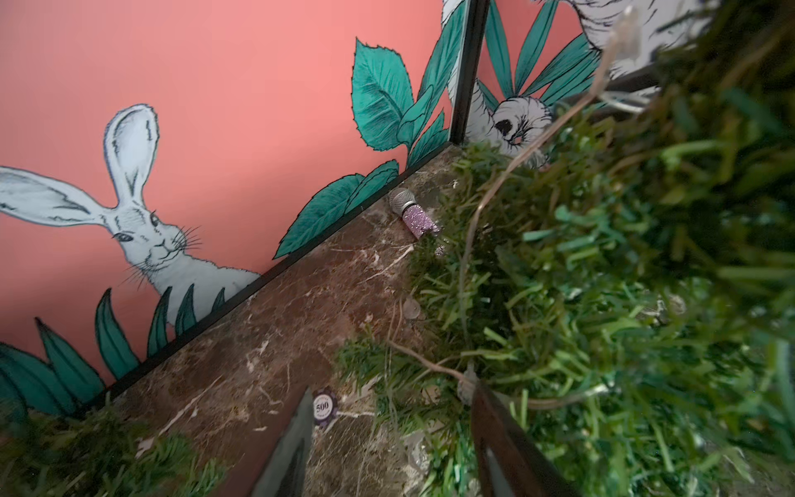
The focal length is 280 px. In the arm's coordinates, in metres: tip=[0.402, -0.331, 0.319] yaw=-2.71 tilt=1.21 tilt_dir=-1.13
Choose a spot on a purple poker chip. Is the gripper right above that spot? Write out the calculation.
Purple poker chip: pixel (324, 399)
Spot straight below the gripper: (398, 479)
Gap right in the picture ≈ -0.096 m
Gap up in the picture ≈ 0.077 m
Picture right, in the arm's axes = (cos(yaw), sin(yaw)) = (cos(-2.71), sin(-2.71)) = (-0.908, -0.418)
Picture up, in the arm's axes = (-sin(yaw), cos(yaw)) = (0.418, -0.908)
Move = gap right × picture right + gap up × picture up = -0.096 × (-0.908, -0.418) + 0.077 × (0.418, -0.908) = (0.119, -0.030) m
New position = tip + move = (0.402, -0.331) + (0.119, -0.030) = (0.521, -0.361) m
Distance to move = √(0.119² + (-0.030)²) = 0.123 m
Lined up (within 0.02 m)? 0.123 ≥ 0.02, so no
